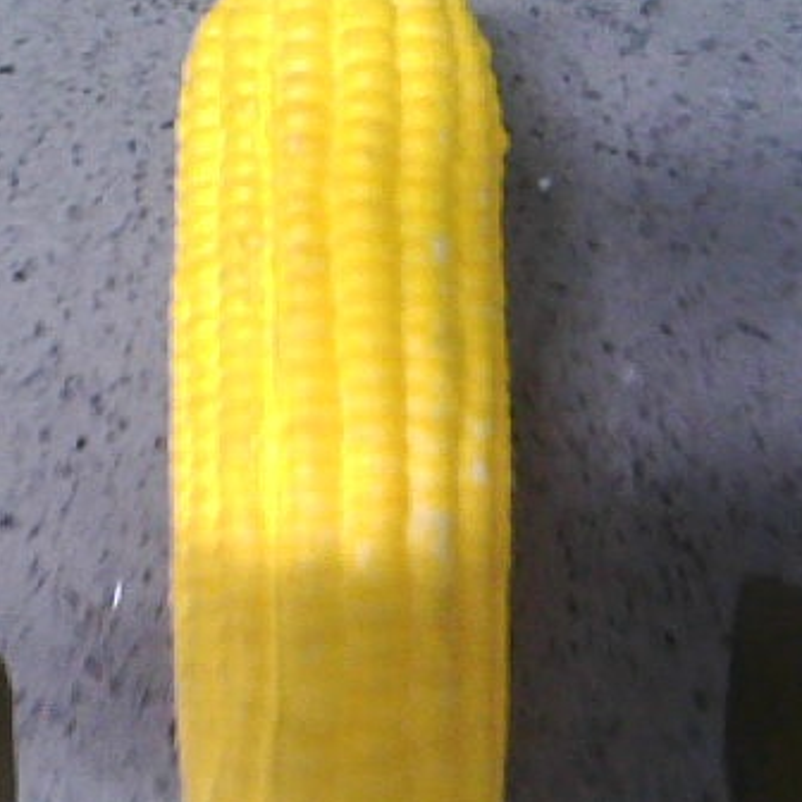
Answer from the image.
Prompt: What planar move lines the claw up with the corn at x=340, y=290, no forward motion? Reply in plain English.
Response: 5 mm left and 28 mm up in the end effector's frame.

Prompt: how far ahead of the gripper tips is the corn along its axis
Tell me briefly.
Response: About 54 mm, forward only.

